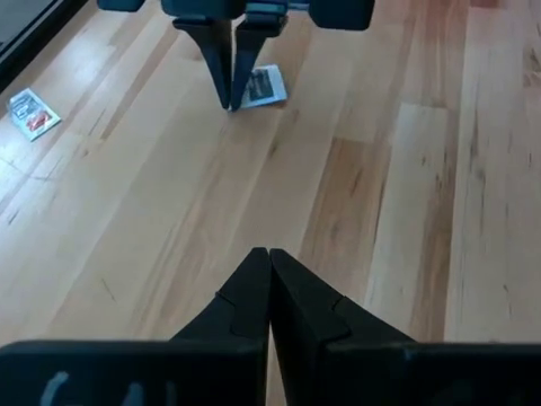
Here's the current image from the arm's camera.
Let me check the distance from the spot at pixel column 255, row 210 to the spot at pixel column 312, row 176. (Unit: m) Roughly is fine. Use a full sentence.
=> The direct distance between the spot at pixel column 255, row 210 and the spot at pixel column 312, row 176 works out to 0.05 meters.
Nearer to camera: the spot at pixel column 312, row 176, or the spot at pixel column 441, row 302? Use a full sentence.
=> Between the spot at pixel column 312, row 176 and the spot at pixel column 441, row 302, the one more in the foreground is the spot at pixel column 441, row 302.
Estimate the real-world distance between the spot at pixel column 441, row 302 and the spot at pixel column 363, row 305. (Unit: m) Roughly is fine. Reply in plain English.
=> Straight-line distance, the spot at pixel column 441, row 302 to the spot at pixel column 363, row 305: 0.04 meters.
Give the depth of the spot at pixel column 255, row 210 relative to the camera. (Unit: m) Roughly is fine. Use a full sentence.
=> Seen from the camera, the spot at pixel column 255, row 210 lies at a depth of 0.25 meters.
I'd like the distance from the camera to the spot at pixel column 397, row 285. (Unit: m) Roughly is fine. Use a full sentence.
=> The depth of the spot at pixel column 397, row 285 is 0.22 meters.
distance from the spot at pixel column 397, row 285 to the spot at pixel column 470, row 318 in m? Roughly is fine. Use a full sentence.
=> From the spot at pixel column 397, row 285 to the spot at pixel column 470, row 318 it is 0.04 meters.
